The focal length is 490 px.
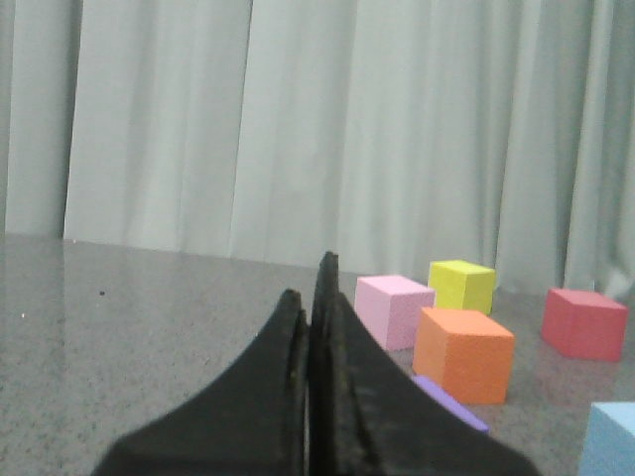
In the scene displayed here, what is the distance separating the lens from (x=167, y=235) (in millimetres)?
842

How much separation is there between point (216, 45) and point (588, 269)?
703 mm

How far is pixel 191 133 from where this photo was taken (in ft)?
2.654

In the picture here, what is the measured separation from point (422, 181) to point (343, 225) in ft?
0.485

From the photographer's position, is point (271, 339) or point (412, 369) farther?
point (412, 369)

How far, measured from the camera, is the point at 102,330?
0.479m

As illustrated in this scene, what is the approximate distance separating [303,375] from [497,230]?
29.97 inches

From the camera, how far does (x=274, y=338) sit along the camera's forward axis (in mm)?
95

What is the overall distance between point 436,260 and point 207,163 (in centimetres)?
41.6

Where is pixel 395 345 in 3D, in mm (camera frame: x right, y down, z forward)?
(80, 134, 505)

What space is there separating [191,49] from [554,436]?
2.381 ft

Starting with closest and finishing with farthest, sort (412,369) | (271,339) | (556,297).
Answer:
1. (271,339)
2. (412,369)
3. (556,297)

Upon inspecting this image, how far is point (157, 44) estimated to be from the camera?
80.3 centimetres

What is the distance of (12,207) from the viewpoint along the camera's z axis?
0.856 metres

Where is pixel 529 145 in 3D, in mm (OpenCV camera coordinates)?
(328, -110, 762)

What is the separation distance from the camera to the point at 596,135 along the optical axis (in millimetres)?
754

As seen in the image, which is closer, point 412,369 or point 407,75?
point 412,369

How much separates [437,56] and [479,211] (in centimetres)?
25.8

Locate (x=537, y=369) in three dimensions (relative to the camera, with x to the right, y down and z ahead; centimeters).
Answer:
(22.0, 15.4, 49.4)

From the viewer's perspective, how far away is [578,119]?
771 mm

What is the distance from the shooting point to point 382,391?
7.5cm

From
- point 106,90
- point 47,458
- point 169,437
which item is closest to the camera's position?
point 169,437

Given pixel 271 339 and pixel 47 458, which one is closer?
pixel 271 339
